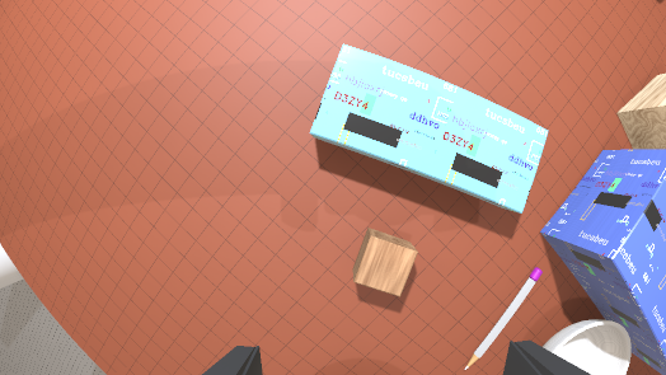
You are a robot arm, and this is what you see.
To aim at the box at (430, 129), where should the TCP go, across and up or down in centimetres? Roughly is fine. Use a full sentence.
In the wrist camera view, aligning the jaws with the box at (430, 129) takes a move of 3 centimetres right and 8 centimetres up.
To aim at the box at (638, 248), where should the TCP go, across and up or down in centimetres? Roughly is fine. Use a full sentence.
In the wrist camera view, aligning the jaws with the box at (638, 248) takes a move of 14 centimetres right and 2 centimetres up.
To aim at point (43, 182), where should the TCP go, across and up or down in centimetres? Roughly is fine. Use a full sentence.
In the wrist camera view, aligning the jaws with point (43, 182) takes a move of 27 centimetres left and 5 centimetres up.
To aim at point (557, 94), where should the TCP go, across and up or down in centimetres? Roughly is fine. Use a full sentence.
In the wrist camera view, aligning the jaws with point (557, 94) takes a move of 14 centimetres right and 11 centimetres up.
